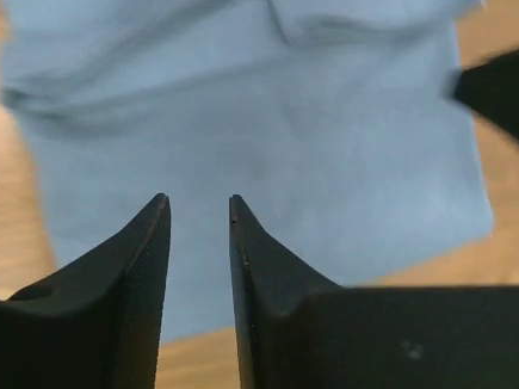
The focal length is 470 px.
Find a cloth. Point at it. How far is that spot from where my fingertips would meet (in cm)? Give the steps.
Where the fingertips would meet: at (196, 206), depth ≈ 14.9 cm
Cloth: at (230, 23), depth ≈ 25.7 cm
Ahead = object depth - fingertip depth = 25.7 - 14.9 = 10.8 cm
Right of the fingertips ≈ 1.4 cm
Down from the fingertips ≈ -8.7 cm
Straight-line distance = sqrt(ahead^2 + right^2 + down^2) = sqrt(10.8^2 + 1.4^2 + (-8.7)^2) = 13.9 cm
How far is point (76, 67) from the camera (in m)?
0.239
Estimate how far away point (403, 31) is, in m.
0.289
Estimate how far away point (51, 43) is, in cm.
23.5
